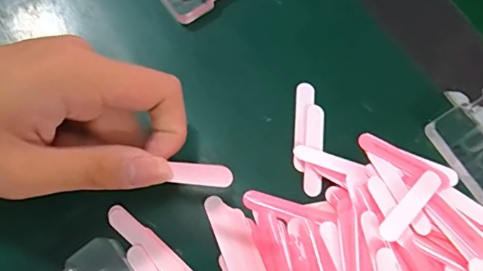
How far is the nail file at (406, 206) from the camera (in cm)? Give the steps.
Edge pixels: (437, 174), (383, 239)
Actual size ≈ 4.4 cm
Size in the image = √((437 − 383)² + (239 − 174)²) = 85 px
Focal length ≈ 470 px
Depth = focal length × actual size / size in the image = 470 × 4.4 / 85 = 24.3 cm
